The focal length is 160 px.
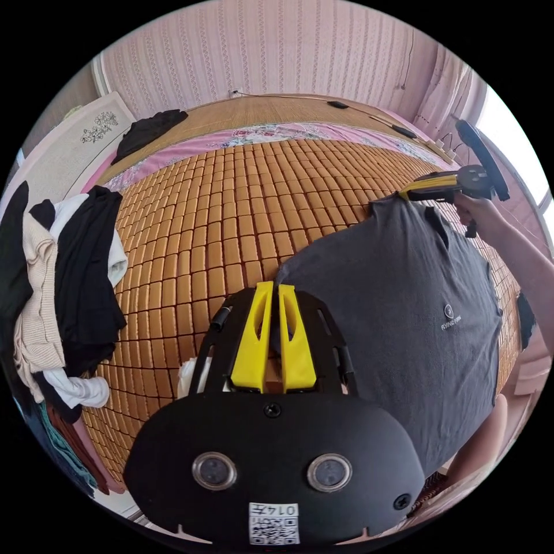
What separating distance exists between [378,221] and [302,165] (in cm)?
20.6

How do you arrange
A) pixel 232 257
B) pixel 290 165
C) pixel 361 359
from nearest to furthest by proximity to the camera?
pixel 361 359
pixel 232 257
pixel 290 165

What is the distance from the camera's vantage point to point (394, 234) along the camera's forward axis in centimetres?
23.4

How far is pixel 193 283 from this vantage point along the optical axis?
0.665 ft

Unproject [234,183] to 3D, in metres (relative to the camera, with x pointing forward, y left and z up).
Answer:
(0.281, 0.088, 0.196)

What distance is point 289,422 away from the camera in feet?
0.14

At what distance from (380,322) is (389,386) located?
8.8 centimetres

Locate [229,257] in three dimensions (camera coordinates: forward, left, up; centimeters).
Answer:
(21.6, 6.8, 3.5)

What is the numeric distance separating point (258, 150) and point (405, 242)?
398 mm

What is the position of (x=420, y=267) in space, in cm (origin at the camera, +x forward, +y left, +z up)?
(21.5, -24.3, 2.6)

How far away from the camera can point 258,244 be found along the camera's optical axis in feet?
0.74

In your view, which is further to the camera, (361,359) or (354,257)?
(354,257)

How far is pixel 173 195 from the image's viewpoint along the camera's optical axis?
0.27 metres

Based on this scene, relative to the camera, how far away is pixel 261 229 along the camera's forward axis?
0.767 feet

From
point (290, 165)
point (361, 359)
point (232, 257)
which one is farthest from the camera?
point (290, 165)

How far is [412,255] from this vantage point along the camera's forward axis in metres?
0.22

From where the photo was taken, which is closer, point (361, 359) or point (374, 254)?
point (361, 359)

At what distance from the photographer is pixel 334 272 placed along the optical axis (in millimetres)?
209

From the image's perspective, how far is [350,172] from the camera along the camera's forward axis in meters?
0.30

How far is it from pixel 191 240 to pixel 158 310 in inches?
4.62

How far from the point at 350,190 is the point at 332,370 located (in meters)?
0.32

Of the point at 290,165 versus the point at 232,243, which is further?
the point at 290,165

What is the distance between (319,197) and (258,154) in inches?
8.28
